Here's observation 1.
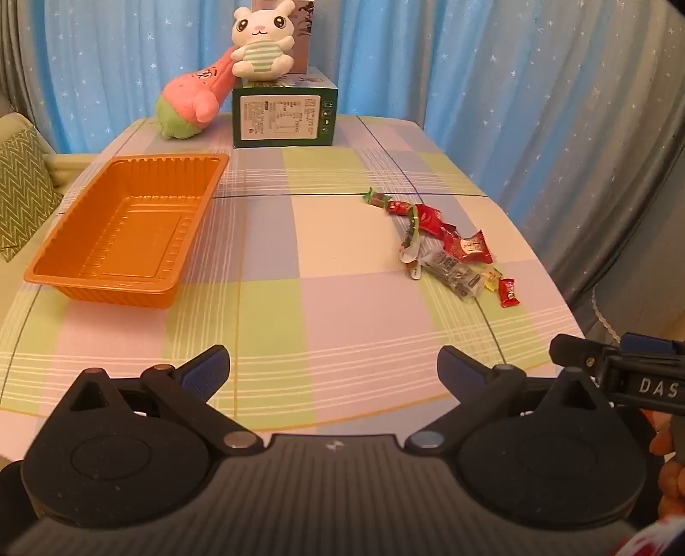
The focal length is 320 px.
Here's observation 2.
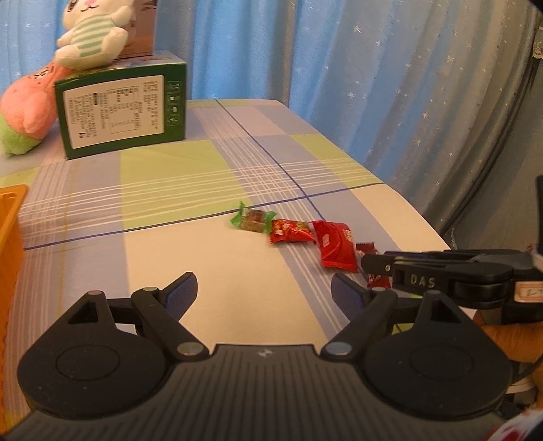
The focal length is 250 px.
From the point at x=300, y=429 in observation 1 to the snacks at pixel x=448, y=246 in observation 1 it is 312 mm.
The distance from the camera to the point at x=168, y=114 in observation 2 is 347 mm.
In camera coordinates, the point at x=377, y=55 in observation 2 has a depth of 581 mm.
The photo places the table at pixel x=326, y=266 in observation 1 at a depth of 402 mm.
